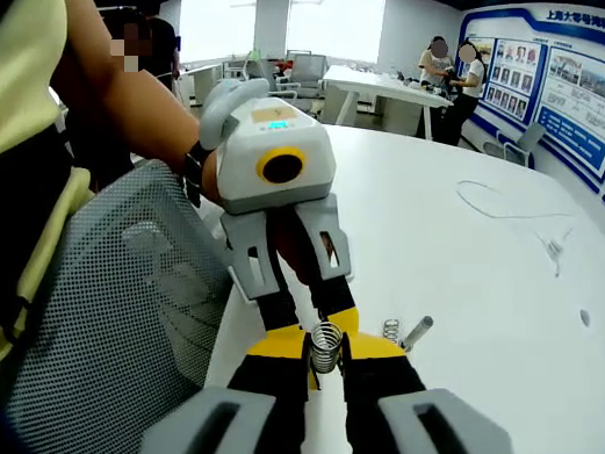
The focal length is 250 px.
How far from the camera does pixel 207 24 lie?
3.317 metres

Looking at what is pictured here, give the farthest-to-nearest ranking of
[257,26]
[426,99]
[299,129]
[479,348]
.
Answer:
[257,26], [426,99], [479,348], [299,129]

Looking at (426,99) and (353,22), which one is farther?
(353,22)

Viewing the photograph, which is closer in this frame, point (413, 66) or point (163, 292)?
point (163, 292)

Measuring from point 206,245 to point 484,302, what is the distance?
1.195 feet

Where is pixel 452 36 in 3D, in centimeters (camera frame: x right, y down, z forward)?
(263.5, -349.9, 281.5)

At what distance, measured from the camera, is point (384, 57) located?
341.6cm

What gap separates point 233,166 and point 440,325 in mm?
270

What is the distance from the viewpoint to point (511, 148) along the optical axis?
65.18 inches

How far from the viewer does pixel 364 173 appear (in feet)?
1.623

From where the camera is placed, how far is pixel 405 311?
0.836ft

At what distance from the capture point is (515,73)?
1.696 meters

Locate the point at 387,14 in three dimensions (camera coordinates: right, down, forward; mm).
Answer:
(1367, -3722, 2880)

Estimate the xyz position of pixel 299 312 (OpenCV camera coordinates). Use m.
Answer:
(-0.005, 0.094, 0.256)

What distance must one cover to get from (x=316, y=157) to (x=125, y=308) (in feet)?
0.665

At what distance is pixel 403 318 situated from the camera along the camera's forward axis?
0.814ft

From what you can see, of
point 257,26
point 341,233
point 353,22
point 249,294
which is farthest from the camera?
point 257,26

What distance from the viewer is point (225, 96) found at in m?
0.128

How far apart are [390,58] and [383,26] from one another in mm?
656

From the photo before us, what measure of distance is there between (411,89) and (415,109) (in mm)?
611

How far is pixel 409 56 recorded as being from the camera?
3295 mm

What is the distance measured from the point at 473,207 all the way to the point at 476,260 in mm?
173
